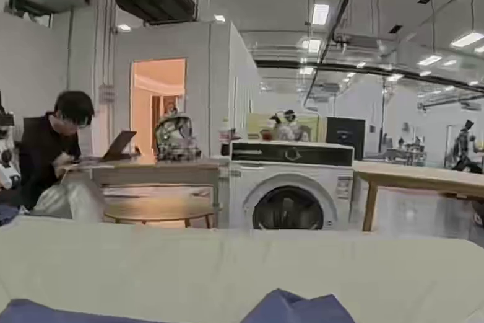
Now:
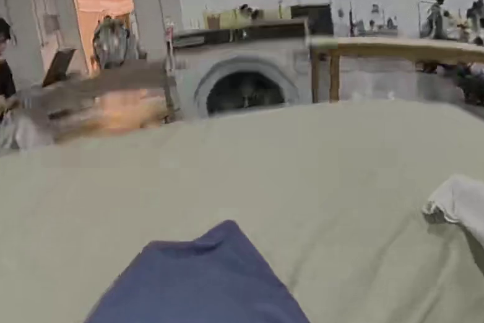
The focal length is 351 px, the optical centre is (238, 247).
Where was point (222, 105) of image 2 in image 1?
[264, 213]
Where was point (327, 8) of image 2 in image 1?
[361, 123]
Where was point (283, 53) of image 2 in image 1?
[329, 176]
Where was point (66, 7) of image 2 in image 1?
[123, 81]
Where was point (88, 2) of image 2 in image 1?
[143, 80]
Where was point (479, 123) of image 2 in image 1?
out of view
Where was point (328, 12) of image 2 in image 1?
[362, 127]
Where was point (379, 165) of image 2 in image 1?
[416, 299]
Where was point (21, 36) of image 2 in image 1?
hidden
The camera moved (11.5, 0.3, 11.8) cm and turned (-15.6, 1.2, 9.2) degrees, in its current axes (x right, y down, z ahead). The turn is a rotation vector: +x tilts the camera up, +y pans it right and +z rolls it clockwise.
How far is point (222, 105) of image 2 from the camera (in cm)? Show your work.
Match in image 1: (264, 213)
Lens distortion: too large to triangulate
Estimated depth ≈ 150.3 cm
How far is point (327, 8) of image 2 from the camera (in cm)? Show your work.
Match in image 1: (361, 123)
Lens distortion: too large to triangulate
Estimated depth ≈ 659.1 cm
